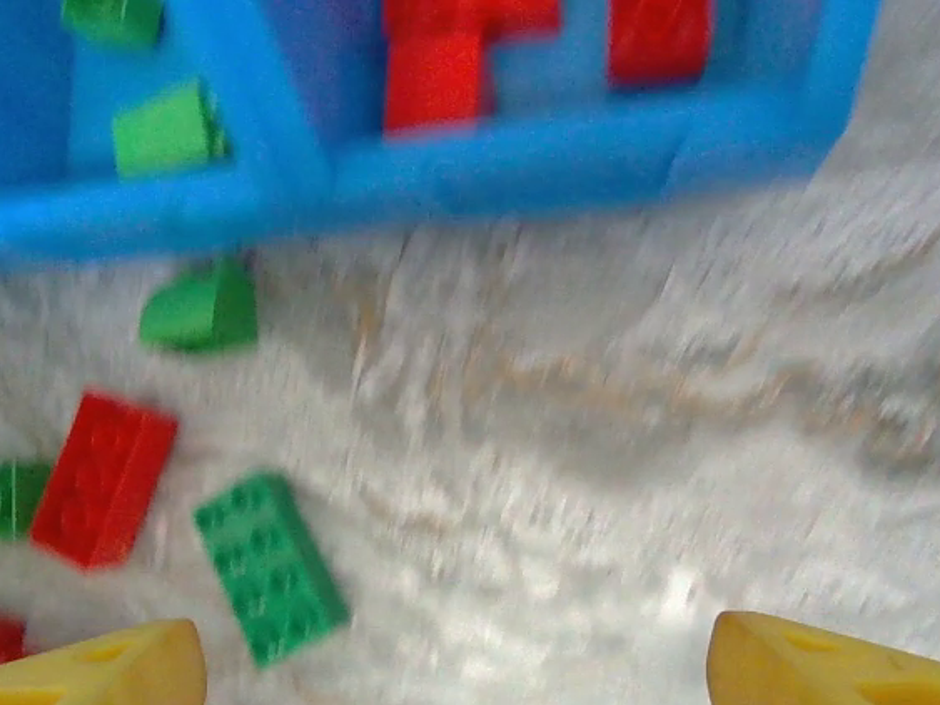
The vertical direction in the picture that takes the long red lego located at (104,480) to the green lego located at (286,600) is down.
For the long red lego located at (104,480) to get to the green lego located at (286,600), it must be dragged across the image to the right.
